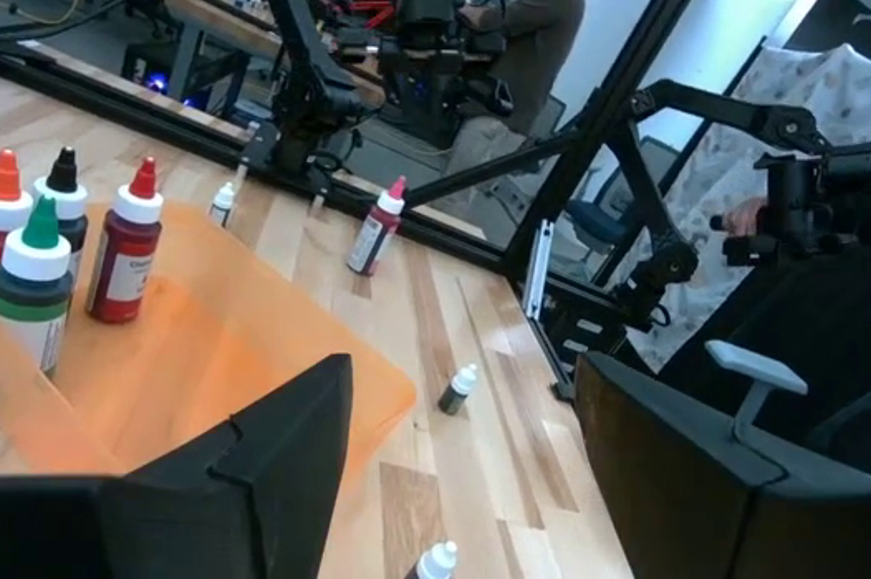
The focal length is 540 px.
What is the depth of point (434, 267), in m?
0.76
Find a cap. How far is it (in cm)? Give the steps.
Location: (35, 262)
Endpoints: (36, 207), (36, 280)
Size in pixels = 280 - 207 = 73 px
Real size ≈ 3.6 cm
Depth = focal length × real size / size in pixels = 540 × 3.6 / 73 = 26.6 cm
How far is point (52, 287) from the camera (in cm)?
27.3
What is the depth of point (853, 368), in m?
1.70
